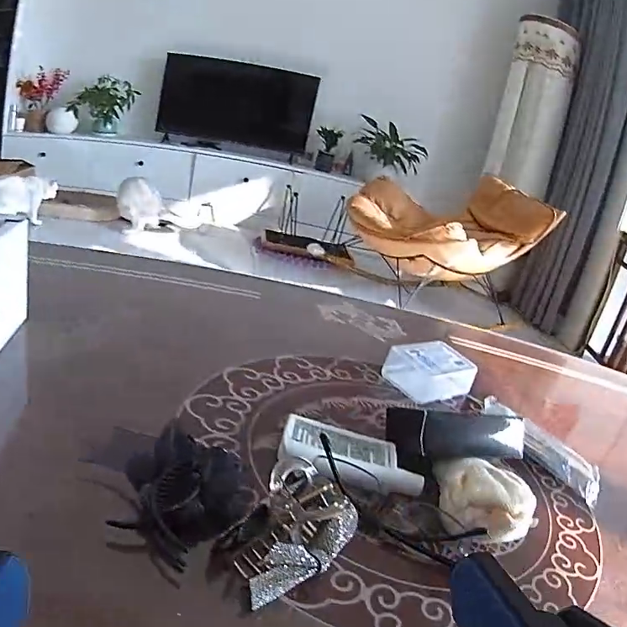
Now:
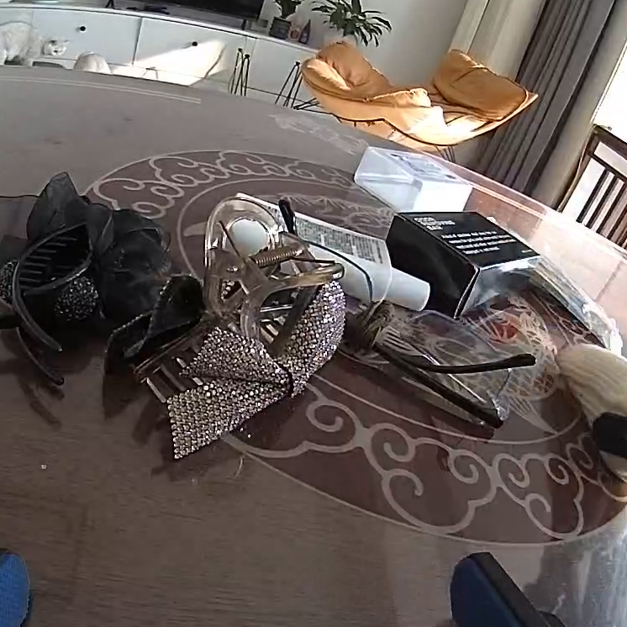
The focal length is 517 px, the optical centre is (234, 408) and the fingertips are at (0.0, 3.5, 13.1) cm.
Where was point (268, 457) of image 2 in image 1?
[305, 608]
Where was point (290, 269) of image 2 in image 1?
[321, 501]
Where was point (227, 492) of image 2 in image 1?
out of view
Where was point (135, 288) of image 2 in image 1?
[224, 498]
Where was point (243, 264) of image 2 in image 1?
[292, 504]
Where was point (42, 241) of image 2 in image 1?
[166, 470]
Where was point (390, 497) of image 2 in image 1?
out of view
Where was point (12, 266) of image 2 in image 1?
[149, 489]
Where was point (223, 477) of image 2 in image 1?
[278, 621]
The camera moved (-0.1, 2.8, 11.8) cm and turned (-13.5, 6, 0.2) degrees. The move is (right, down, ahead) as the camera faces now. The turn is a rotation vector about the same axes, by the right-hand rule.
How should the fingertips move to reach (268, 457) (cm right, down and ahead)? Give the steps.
In image 1: (305, 608)
Lens distortion: too large to triangulate
Depth ≈ 16.4 cm
Right of the camera = (x - centre x) · depth / focal length = (268 - 234) · 16.4 / 517 = 1.1 cm
Down from the camera = (y - centre y) · depth / focal length = (457 - 408) · 16.4 / 517 = 1.6 cm
From the fingertips = (right, down, depth) - fingertips = (1.1, 1.6, 16.4) - (0.0, 3.5, 13.1) = (1.1, -1.9, 3.3) cm
Would the fingertips close on that exact spot? no
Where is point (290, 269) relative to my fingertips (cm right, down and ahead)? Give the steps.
In image 1: (321, 501)
Lens distortion: small
Without the rotation = (321, 501) rotated by (13.5, -6, -0.2) degrees = (265, 377)
Disparity in y = 377 - 269 = 108 px
Pixels from centre = 377 - 408 = -31 px
Depth = (focal length · move down - pixels from centre · move ahead) / disparity = (517 · 2.8 - (-31) · 11.8) / 108 = (1447.6 - (-365.8)) / 108 = 1813.4 / 108 = 16.8 cm
Right of the camera ≈ 1.9 cm
Down from the camera ≈ -4.7 cm
From the fingertips = (right, down, depth) - fingertips = (1.9, -4.7, 16.8) - (0.0, 3.5, 13.1) = (1.9, -8.2, 3.7) cm
Would the fingertips close on that exact spot? no
